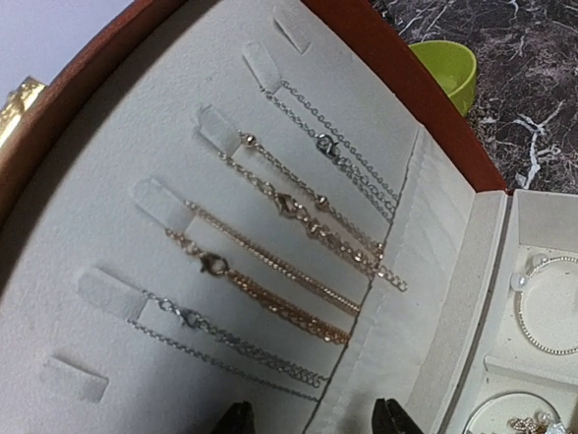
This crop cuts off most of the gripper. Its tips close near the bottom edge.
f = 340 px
- alignment move for the bowl seen at (448,61)? Use metres.
= 0.134 right, 0.130 up
- Would a move to the left bring the gripper in line with the box seen at (101,398)?
= yes
- Which direction and how far sideways to align the fingertips with the pearl seen at (518,279)? Use metres.
= 0.125 right
- How far into the scene is the bowl seen at (448,61), counting from the camera? Use metres. Just the number.
= 0.276
- Tool tip moves 0.15 m along its heading. Still short of the pearl seen at (518,279) afterwards?
= no
